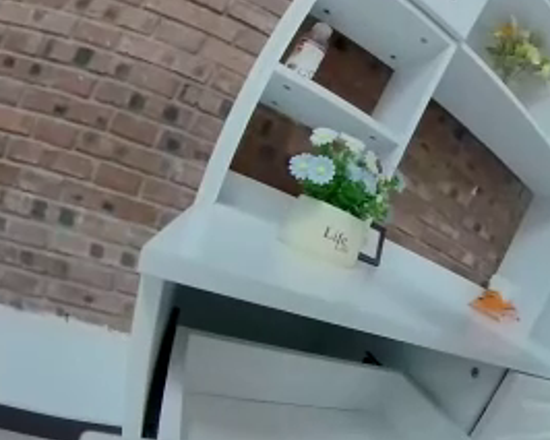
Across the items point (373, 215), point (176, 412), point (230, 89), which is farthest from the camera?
point (230, 89)

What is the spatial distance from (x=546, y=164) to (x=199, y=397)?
103.1cm

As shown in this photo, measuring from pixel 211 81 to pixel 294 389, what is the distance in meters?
0.734

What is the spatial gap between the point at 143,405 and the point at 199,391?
0.140 meters

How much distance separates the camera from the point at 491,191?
3.285 ft

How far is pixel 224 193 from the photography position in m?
0.756

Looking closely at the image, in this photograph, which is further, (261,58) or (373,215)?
(261,58)

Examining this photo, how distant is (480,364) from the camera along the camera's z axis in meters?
0.310

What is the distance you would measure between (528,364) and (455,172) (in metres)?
0.812

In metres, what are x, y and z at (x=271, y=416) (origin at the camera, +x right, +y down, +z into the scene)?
(-0.019, 0.231, 0.340)

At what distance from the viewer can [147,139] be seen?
2.683ft

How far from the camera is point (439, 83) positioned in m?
0.759

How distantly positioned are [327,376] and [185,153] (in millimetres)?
647

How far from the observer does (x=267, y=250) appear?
34.4 centimetres

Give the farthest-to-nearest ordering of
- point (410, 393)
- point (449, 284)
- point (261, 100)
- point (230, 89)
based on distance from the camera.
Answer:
1. point (449, 284)
2. point (230, 89)
3. point (261, 100)
4. point (410, 393)

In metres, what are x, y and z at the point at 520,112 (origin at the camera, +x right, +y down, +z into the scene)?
(0.547, -0.311, 0.629)

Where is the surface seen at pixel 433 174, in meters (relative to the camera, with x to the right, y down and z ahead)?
(0.485, -0.172, 0.950)

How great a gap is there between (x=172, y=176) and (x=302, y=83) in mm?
425

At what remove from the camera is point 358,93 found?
0.873m

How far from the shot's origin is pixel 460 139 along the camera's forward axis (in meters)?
0.951

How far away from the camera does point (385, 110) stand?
2.376ft

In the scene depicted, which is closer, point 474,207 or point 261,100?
point 261,100

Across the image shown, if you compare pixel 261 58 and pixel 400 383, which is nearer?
pixel 400 383
